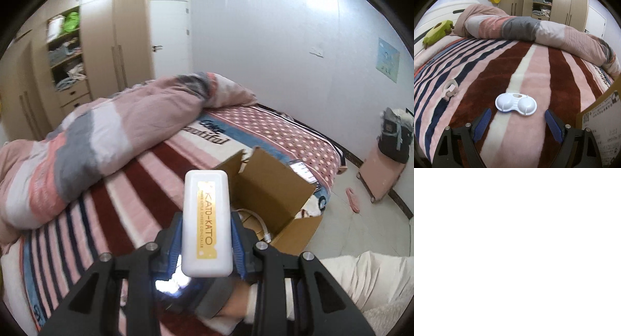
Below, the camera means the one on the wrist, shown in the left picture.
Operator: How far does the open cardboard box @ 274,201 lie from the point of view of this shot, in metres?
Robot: Around 0.304 m
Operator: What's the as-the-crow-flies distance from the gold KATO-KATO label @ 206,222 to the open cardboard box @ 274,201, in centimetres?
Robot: Around 24.1 cm
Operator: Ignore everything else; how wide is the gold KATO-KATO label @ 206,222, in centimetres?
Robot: Around 1.3 cm
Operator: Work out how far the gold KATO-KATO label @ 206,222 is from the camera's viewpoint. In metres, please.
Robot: Around 0.109 m
